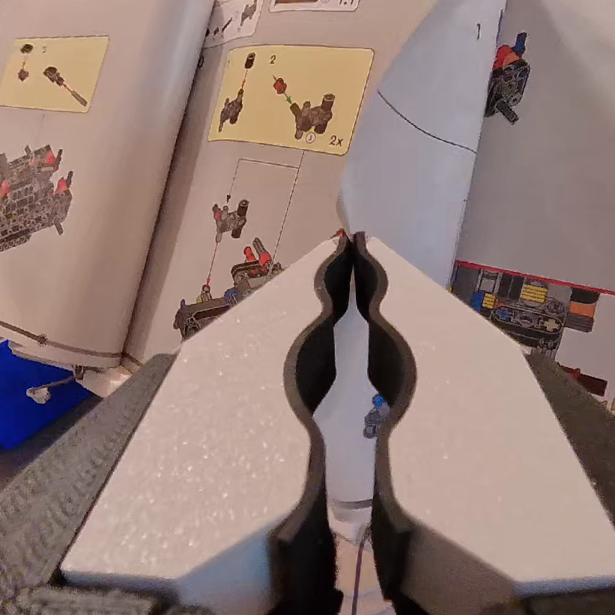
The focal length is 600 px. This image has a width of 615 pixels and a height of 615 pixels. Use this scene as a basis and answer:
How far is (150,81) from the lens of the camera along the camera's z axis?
29.7 cm

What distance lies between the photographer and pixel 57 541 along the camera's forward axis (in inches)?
2.74

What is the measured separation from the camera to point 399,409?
94 mm

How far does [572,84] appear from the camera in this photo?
0.185m

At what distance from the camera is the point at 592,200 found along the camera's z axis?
0.584ft

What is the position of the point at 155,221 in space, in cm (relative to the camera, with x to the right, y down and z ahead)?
(-7.4, -4.4, 30.6)

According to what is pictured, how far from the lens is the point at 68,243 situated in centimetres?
30.4

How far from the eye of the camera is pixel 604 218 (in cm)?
17.6

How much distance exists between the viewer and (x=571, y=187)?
0.183 m
